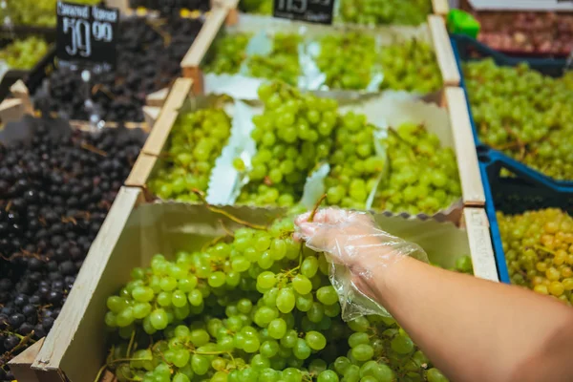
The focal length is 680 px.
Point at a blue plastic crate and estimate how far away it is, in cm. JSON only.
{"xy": [501, 59], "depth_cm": 108.5}
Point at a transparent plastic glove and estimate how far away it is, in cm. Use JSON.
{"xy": [354, 254], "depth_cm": 55.8}
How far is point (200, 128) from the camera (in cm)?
84.3
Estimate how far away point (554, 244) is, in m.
0.696
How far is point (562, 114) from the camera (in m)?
0.936
